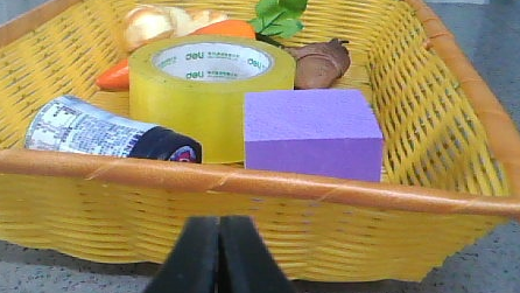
- If the purple block seen at x=313, y=134 and the yellow tape seen at x=211, y=93 were accidentally swapped, on which side of the purple block seen at x=313, y=134 would the yellow tape seen at x=211, y=93 then be, right or left?
- right
- If you stood facing the lens, would the yellow tape seen at x=211, y=93 be on your right compared to the purple block seen at x=313, y=134?
- yes
- Scanning this image left to right, as in English, would you reach the yellow basket seen at x=408, y=78 before or after the centre?
- after
